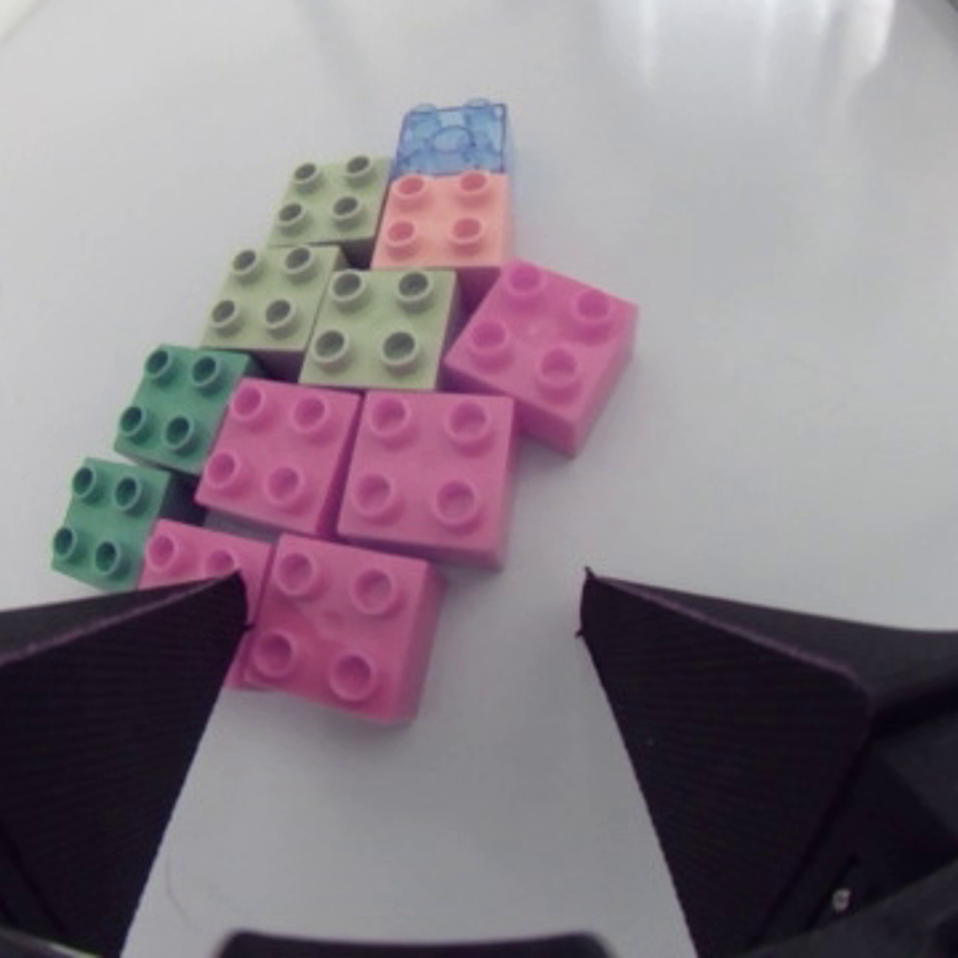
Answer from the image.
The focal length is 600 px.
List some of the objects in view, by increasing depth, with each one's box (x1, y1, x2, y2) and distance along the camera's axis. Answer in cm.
pink toy brick: [245, 535, 444, 724]; 10.7 cm
pink toy brick: [338, 391, 514, 567]; 11.5 cm
pink toy brick: [138, 519, 271, 687]; 11.9 cm
pink toy brick: [442, 261, 636, 455]; 12.1 cm
pink toy brick: [197, 378, 359, 538]; 12.5 cm
light green toy brick: [51, 458, 202, 591]; 12.8 cm
light green toy brick: [301, 269, 460, 391]; 13.1 cm
light green toy brick: [114, 343, 258, 476]; 13.3 cm
pink toy brick: [373, 170, 511, 303]; 14.1 cm
light green toy brick: [202, 245, 341, 378]; 14.4 cm
light green toy brick: [269, 154, 391, 269]; 14.8 cm
transparent blue toy brick: [391, 98, 508, 178]; 15.2 cm

